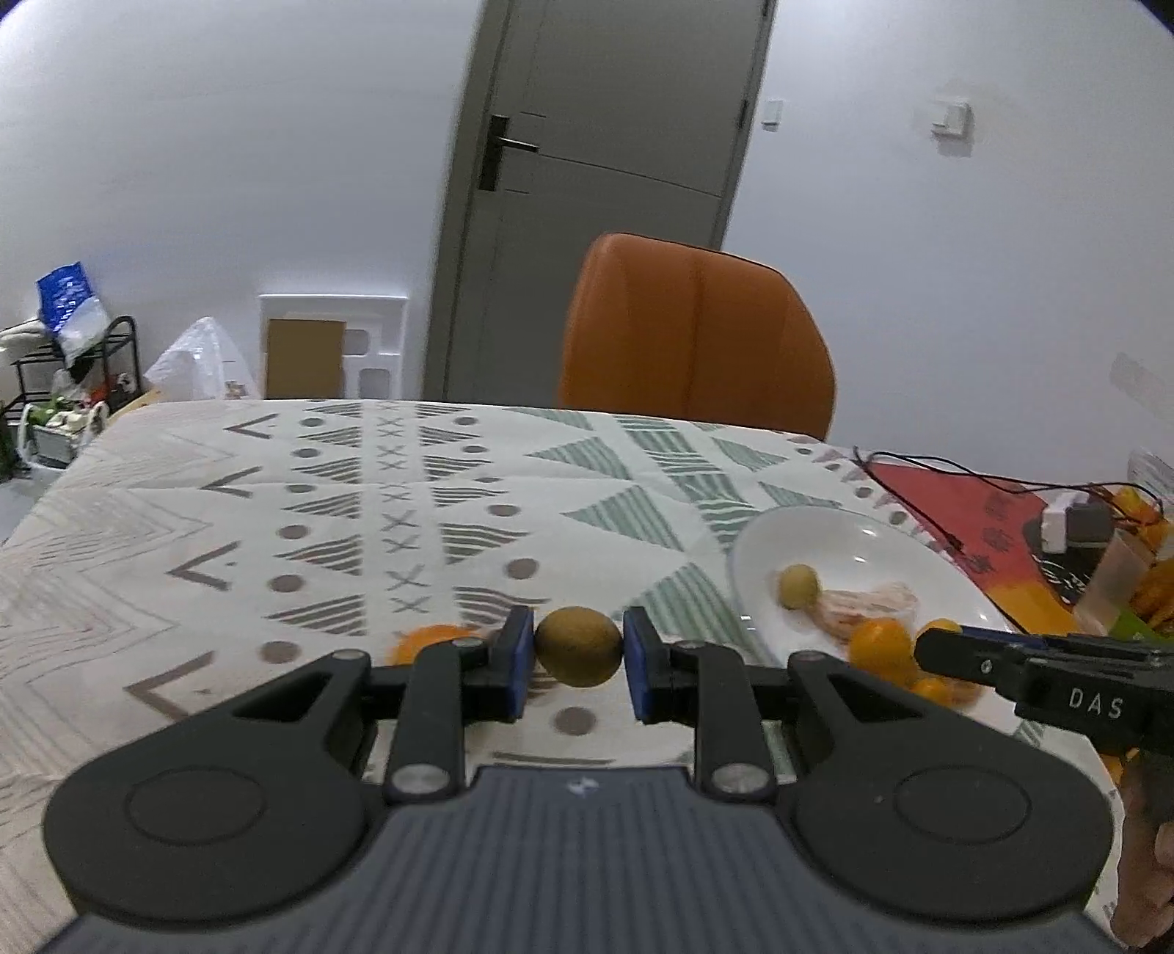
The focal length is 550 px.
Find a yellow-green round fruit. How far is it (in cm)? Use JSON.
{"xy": [577, 641], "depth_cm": 13.1}
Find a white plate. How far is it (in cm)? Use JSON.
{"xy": [853, 551], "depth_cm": 34.3}
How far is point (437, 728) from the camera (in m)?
0.07
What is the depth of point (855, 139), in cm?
102.6
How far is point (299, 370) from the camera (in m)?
1.46
